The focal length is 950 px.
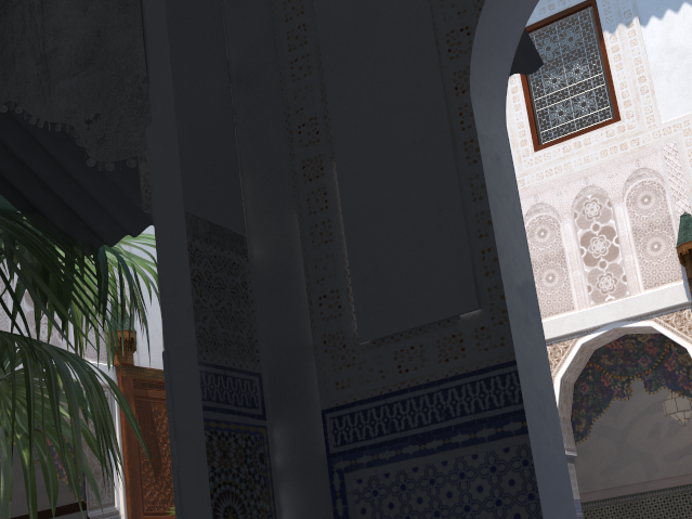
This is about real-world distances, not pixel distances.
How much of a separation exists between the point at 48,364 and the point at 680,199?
4.60 metres

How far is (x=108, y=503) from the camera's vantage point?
5.97 m

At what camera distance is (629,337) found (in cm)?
646

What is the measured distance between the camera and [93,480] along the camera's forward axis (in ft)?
13.9

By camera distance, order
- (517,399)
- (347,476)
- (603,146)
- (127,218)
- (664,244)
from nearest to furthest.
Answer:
(517,399)
(347,476)
(127,218)
(664,244)
(603,146)

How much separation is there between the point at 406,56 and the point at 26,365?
156cm

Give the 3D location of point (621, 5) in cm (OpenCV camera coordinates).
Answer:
(193, -176, 679)

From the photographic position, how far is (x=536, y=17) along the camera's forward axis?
7155 millimetres

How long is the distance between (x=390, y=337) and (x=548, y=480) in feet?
1.49

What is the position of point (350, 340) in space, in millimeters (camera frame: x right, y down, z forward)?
(9, 157, 1819)

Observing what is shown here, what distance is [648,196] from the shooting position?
20.8 ft

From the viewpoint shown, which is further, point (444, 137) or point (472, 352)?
point (444, 137)

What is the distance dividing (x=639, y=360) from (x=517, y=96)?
2.13 metres

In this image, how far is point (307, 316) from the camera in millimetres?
1907

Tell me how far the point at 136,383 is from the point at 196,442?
4.86m

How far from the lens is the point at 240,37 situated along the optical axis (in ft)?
7.16

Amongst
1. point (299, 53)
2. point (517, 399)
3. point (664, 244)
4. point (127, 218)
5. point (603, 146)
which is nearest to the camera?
point (517, 399)

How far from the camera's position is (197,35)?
2.10 meters

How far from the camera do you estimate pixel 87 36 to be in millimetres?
1995

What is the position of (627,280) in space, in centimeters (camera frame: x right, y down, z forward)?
(188, 14, 629)

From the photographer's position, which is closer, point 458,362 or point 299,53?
point 458,362

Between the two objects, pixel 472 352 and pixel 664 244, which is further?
pixel 664 244

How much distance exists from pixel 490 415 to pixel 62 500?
27.0 feet
